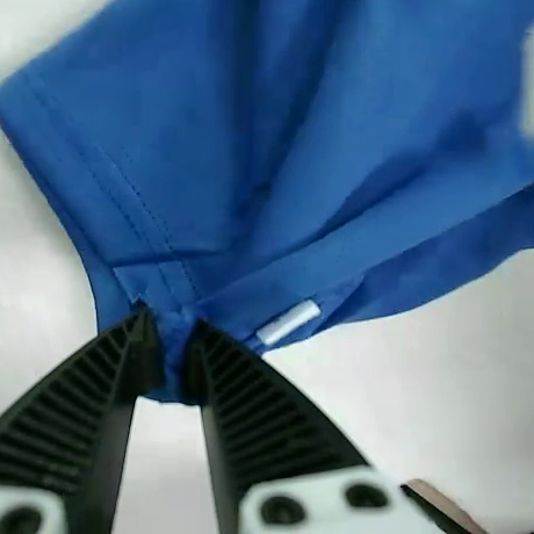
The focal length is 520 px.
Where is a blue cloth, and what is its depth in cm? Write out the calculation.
Location: (249, 148)
Edge pixels: (64, 226), (521, 48)
Size in pixels = √((521 - 64)² + (226 - 48)²) = 490 px
Actual size ≈ 15.5 cm
Distance from the camera = focal length · actual size / size in pixels = 520 · 15.5 / 490 = 16.4 cm
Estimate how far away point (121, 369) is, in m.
0.108
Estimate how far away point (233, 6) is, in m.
0.159
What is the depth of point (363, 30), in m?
0.150
